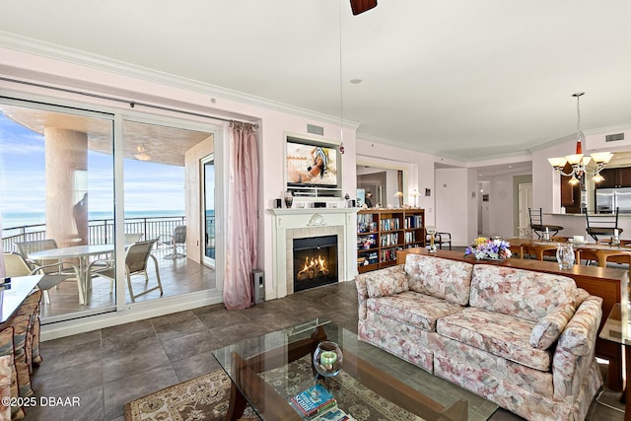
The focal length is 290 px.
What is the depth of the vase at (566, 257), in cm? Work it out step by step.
Endpoints: (565, 243), (565, 269)
Real size ≈ 22.8 cm
Size in pixels = 269 - 243 = 26 px
Distance = focal length · real size / size in pixels = 290 · 22.8 / 26 = 254.3 cm
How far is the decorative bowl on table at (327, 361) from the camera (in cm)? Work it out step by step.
Endpoints: (327, 340), (327, 377)
Real size ≈ 21.1 cm
Size in pixels = 377 - 340 = 37 px
Distance = focal length · real size / size in pixels = 290 · 21.1 / 37 = 165.4 cm
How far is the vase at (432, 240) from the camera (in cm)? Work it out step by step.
Endpoints: (431, 227), (432, 252)
Real size ≈ 29.5 cm
Size in pixels = √((432 - 431)² + (252 - 227)²) = 25 px
Distance = focal length · real size / size in pixels = 290 · 29.5 / 25 = 342.2 cm
